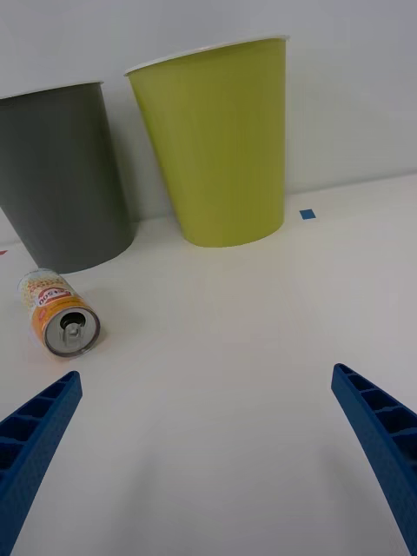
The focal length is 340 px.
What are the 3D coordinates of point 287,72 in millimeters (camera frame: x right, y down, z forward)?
(121, -310, 508)

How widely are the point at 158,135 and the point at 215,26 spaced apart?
8.10 inches

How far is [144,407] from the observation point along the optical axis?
255mm

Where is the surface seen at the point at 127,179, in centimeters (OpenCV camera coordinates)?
(-14.1, -17.5, 59.8)

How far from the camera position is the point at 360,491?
17.9 centimetres

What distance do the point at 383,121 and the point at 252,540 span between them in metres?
0.60

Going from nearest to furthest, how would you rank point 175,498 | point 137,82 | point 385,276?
point 175,498 → point 385,276 → point 137,82

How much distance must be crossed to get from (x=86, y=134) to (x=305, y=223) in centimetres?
31.6

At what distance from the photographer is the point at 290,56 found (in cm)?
49.7

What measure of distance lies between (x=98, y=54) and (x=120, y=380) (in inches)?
18.80

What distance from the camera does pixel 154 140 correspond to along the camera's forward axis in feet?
1.42

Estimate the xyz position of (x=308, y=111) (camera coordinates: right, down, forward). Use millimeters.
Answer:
(161, -265, 537)

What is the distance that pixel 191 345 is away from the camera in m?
0.31

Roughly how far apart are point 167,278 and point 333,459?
0.917ft

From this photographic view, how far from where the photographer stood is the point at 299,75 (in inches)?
20.07

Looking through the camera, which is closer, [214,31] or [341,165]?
[214,31]

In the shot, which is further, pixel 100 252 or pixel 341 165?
pixel 341 165

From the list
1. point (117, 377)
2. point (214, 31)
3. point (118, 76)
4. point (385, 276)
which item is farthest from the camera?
point (118, 76)

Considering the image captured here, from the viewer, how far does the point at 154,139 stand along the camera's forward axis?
16.91 inches

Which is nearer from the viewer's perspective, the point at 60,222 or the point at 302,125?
the point at 60,222

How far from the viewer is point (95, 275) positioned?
468mm

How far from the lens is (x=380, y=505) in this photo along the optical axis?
0.17 m

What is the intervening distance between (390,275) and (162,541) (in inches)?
11.76
